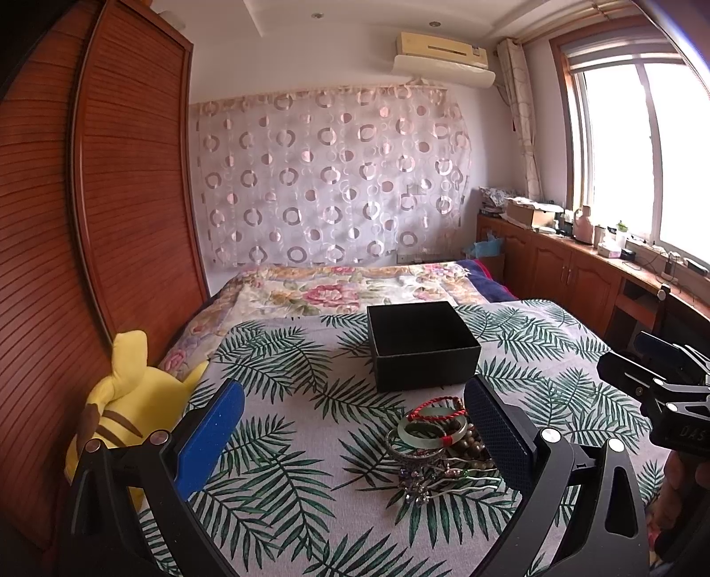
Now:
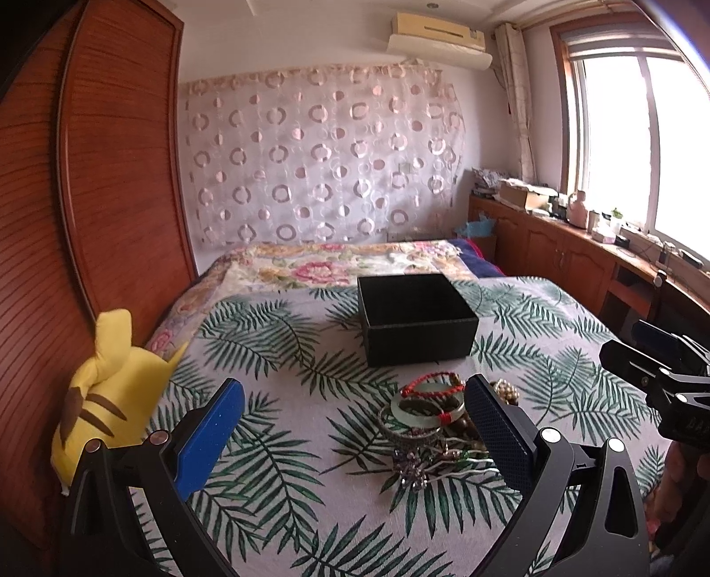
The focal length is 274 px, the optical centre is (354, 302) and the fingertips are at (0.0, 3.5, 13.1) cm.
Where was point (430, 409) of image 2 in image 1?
[434, 432]
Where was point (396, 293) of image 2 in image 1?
[403, 321]
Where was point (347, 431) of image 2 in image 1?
[357, 452]
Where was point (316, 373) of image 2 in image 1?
[328, 398]
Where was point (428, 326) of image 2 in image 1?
[435, 354]
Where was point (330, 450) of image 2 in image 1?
[341, 469]
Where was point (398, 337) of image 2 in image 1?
[406, 364]
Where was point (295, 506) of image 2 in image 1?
[308, 519]
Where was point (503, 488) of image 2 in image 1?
[501, 503]
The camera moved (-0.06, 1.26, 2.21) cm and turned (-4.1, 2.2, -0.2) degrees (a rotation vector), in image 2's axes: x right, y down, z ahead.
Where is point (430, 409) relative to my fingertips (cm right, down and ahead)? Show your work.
Same point in image 1: (434, 432)
Lens distortion: too large to triangulate
Depth ≈ 24.6 cm
Right of the camera ≈ 7.4 cm
Down from the camera ≈ 10.5 cm
From the fingertips = (right, down, depth) - fingertips = (7.4, 10.5, 24.6) - (0.0, 3.5, 13.1) = (7.4, 7.0, 11.5) cm
Between the fingers? no
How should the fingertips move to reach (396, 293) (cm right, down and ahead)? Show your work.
Same point in image 1: (403, 321)
Lens distortion: small
Without the rotation = (403, 321) rotated by (4.1, -2.2, 0.2) degrees = (392, 301)
Shift in y = 301 - 293 = 8 px, too small to triangulate
Depth ≈ 38.9 cm
Right of the camera = (x - centre x) * depth / focal length = (396 - 354) * 38.9 / 274 = 6.0 cm
Down from the camera = (y - centre y) * depth / focal length = (293 - 302) * 38.9 / 274 = -1.3 cm
From the fingertips = (right, down, depth) - fingertips = (6.0, -1.3, 38.9) - (0.0, 3.5, 13.1) = (6.0, -4.8, 25.8) cm
Between the fingers? no
